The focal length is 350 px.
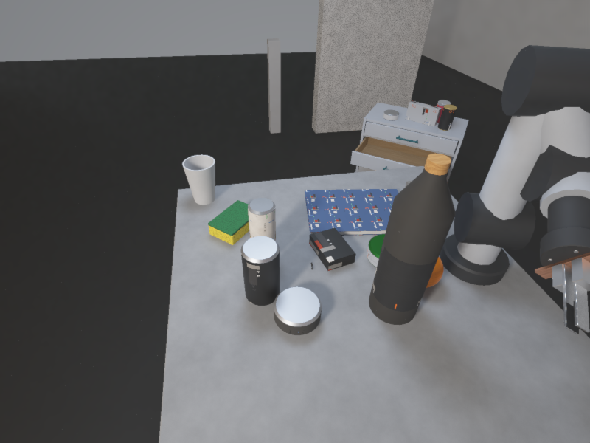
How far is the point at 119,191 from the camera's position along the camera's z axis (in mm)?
2200

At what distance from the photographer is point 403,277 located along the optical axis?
548 mm

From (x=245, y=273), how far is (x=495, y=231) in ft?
1.49

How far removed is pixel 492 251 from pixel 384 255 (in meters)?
0.26

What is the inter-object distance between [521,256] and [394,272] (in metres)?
1.65

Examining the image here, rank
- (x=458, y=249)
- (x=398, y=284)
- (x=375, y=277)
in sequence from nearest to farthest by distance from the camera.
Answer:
1. (x=398, y=284)
2. (x=375, y=277)
3. (x=458, y=249)

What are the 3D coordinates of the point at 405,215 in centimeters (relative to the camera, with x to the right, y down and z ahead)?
(15.6, -0.9, 48.8)

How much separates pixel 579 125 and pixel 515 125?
3.15 inches

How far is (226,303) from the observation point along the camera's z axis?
25.68 inches

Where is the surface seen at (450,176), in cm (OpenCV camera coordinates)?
(109.2, -31.7, 243.7)

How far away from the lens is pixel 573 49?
0.49 m

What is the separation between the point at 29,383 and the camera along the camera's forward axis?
1263 millimetres

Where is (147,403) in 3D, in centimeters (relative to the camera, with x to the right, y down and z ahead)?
(-51.5, 63.6, 121.9)

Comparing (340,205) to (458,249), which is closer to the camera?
(458,249)

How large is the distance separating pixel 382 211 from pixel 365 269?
0.20 meters

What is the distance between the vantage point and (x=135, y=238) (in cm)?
186.7

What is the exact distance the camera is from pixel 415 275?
0.54 metres

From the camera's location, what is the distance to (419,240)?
0.49m

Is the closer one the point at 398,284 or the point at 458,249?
the point at 398,284

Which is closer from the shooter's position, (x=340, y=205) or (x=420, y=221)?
(x=420, y=221)

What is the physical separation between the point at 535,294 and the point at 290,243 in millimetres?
502

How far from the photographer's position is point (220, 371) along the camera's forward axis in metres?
0.55

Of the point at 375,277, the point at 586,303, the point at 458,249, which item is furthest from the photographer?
the point at 458,249
